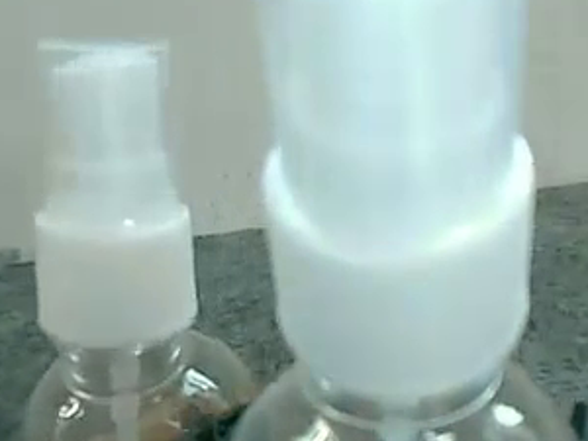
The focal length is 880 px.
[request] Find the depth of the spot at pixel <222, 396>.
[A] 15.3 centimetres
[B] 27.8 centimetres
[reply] A
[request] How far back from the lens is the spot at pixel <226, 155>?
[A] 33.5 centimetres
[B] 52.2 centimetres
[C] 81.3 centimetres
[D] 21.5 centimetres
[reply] A
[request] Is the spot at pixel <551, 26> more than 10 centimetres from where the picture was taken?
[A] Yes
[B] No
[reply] A
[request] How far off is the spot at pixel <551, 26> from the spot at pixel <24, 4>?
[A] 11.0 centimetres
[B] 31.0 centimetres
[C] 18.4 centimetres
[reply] C
